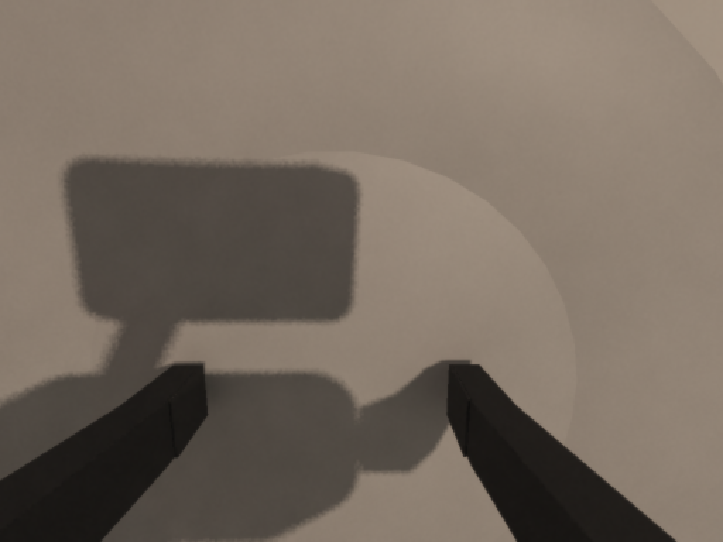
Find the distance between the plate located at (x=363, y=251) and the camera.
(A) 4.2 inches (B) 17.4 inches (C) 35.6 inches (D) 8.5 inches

(A)

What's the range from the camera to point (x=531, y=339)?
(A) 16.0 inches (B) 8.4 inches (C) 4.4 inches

(C)

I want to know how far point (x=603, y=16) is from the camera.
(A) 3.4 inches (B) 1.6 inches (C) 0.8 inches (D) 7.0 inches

(A)

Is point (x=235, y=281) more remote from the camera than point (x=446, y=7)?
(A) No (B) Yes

(B)

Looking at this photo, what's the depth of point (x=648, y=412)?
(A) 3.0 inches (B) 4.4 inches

(B)

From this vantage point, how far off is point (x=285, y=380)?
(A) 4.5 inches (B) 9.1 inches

(A)

